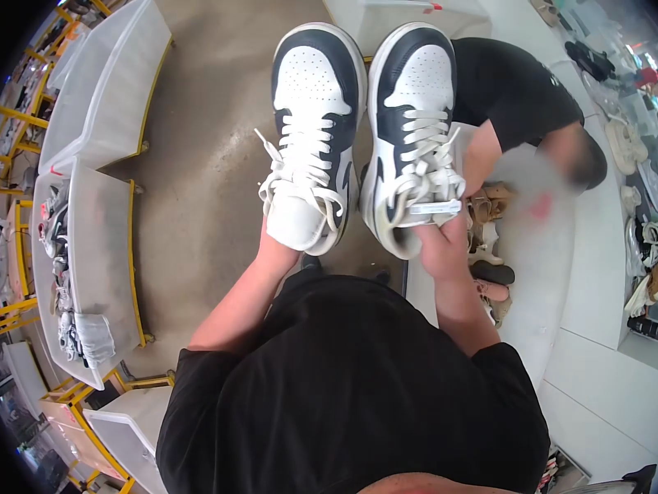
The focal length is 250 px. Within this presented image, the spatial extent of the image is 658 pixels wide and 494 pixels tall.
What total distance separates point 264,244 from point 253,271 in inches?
1.78

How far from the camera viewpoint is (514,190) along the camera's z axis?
3.644 feet

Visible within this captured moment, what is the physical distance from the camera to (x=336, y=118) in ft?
0.67

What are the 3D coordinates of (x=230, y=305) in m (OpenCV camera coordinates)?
(-0.156, 0.090, 0.368)

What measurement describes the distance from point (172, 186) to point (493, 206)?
7.320ft

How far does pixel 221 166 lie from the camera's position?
1.54m

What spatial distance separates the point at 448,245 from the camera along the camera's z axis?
27.2cm

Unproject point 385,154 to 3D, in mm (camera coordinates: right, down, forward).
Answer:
(54, -91, 232)

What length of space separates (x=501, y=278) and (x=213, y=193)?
192.5cm

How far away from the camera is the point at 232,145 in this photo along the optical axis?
5.027ft

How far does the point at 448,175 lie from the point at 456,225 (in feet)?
0.27

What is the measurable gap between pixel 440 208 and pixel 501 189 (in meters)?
1.41

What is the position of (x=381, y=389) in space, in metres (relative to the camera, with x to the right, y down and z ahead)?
(0.051, 0.148, 0.229)

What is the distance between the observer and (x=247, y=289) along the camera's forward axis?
0.35 meters

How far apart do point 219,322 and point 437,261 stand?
33.5cm

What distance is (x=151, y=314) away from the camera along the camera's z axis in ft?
5.36

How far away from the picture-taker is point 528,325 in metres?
1.08

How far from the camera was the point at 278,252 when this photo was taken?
329 mm
